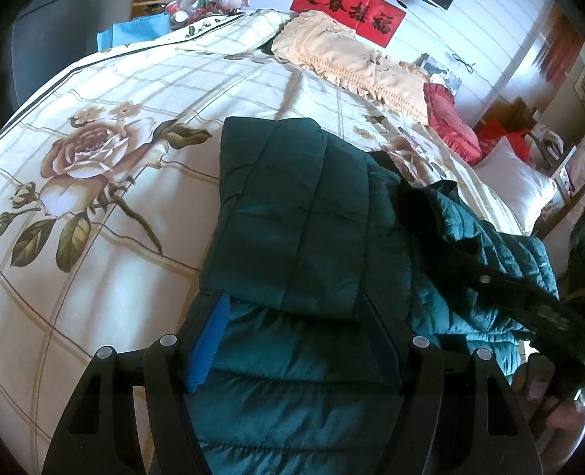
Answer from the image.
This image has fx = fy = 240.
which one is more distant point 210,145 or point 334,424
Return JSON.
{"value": "point 210,145"}

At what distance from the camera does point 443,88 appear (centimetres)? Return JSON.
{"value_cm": 81.6}

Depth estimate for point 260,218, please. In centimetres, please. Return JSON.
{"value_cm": 15.3}

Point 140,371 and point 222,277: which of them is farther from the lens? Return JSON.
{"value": "point 222,277"}

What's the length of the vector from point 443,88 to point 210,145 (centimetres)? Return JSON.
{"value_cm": 120.3}

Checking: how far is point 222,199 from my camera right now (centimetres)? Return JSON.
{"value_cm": 17.1}

